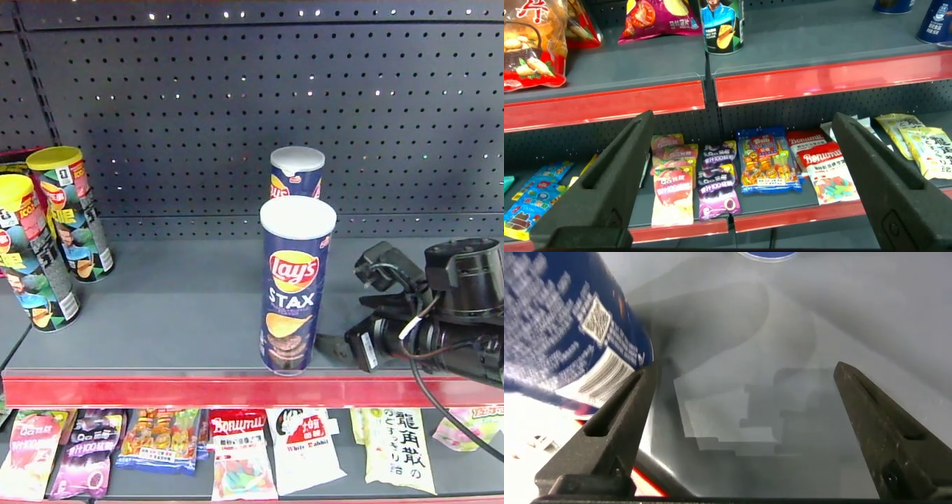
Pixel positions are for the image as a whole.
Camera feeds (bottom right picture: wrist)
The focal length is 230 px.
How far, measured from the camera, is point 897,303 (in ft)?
0.547

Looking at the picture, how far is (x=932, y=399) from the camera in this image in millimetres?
144

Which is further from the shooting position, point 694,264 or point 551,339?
point 694,264

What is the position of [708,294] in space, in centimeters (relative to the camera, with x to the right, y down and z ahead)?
(-1.2, -5.9, 16.2)

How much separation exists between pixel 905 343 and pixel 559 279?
0.192 meters

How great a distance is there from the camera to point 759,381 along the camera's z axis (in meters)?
0.139

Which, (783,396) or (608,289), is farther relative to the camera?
(783,396)

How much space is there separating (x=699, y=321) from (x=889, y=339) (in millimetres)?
130

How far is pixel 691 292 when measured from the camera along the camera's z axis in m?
0.163

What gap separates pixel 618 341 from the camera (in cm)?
10.0

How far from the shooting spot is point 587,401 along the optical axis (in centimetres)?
10.7

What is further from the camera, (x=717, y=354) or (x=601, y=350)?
(x=717, y=354)

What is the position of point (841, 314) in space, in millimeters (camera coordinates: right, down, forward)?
(80, -44, 160)

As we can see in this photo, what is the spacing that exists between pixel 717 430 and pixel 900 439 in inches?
3.33

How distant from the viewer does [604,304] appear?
86 mm

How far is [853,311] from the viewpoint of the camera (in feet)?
0.530

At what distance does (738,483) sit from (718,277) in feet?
0.453
